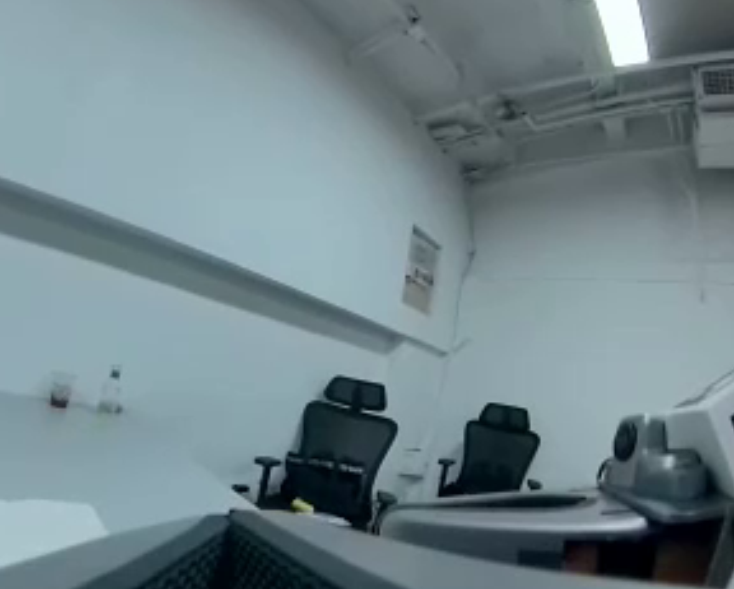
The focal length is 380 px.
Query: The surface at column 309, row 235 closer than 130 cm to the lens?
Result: No
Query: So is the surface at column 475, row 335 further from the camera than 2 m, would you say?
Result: Yes
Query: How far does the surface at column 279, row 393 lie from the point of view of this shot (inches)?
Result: 78.3 in
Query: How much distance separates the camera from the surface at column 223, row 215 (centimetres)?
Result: 155.9 cm
